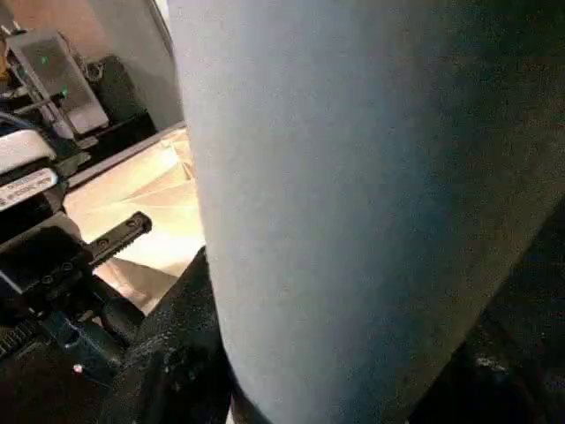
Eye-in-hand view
[INFO] the small white label located at (25, 184) observed depth (cm): 19.0
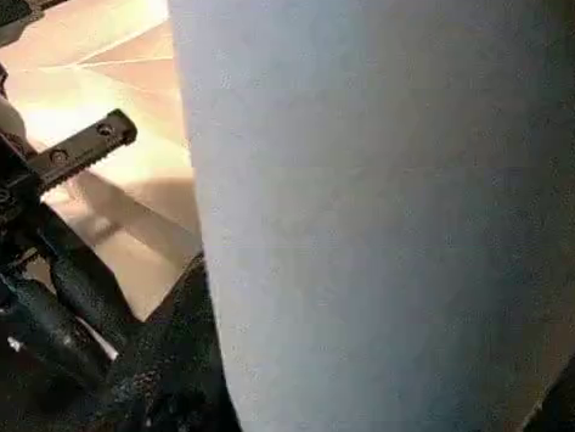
[INFO] the leg located at (407, 195) observed depth (cm): 4.3
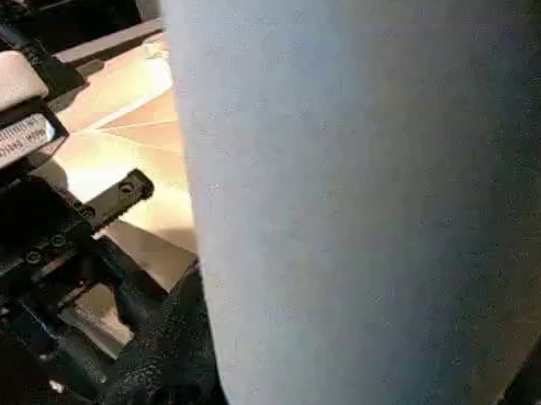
[INFO] the surface at (387, 182) observed depth (cm): 4.2
